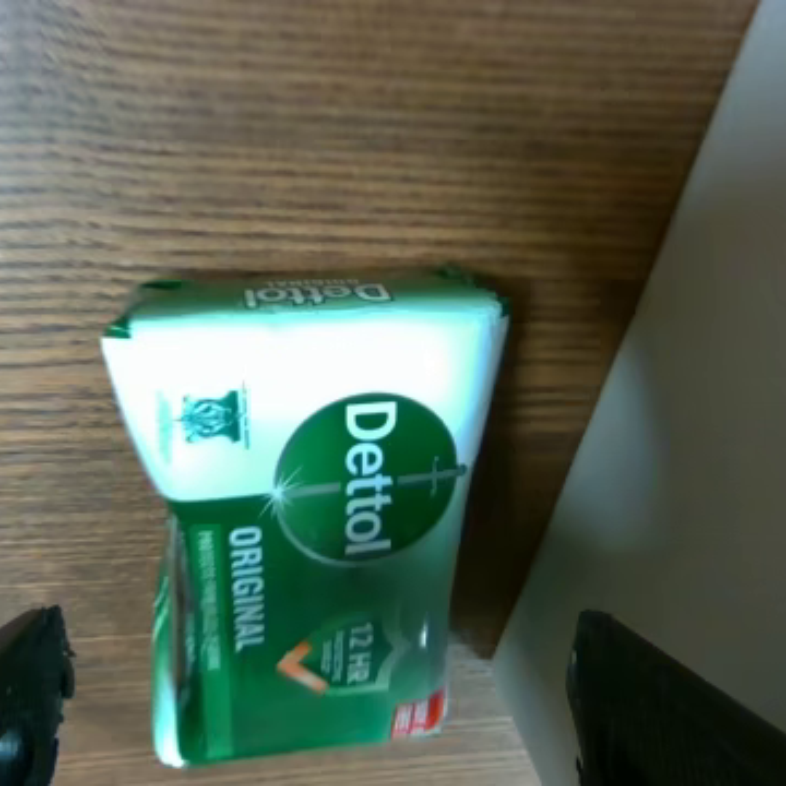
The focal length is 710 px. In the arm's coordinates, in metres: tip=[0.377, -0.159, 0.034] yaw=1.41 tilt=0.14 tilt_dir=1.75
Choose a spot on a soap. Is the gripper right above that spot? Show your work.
Soap: pixel (311, 514)
Spot straight below the gripper: (303, 578)
Gap right in the image ≈ 0.001 m
Gap up in the image ≈ 0.011 m
Image right, in the arm's axes = (cos(yaw), sin(yaw)) = (cos(1.41), sin(1.41)) = (0.160, 0.987)
Image up, in the arm's axes = (-sin(yaw), cos(yaw)) = (-0.987, 0.160)
Move = gap right · image right + gap up · image up = 0.001 · (0.160, 0.987) + 0.011 · (-0.987, 0.160) = (-0.011, 0.003) m
New position = tip + move = (0.377, -0.159) + (-0.011, 0.003) = (0.366, -0.156) m
Length of the move = √((-0.011)² + 0.003²) = 0.011 m
Lined up (within 0.02 m)? 0.011 < 0.02, so yes
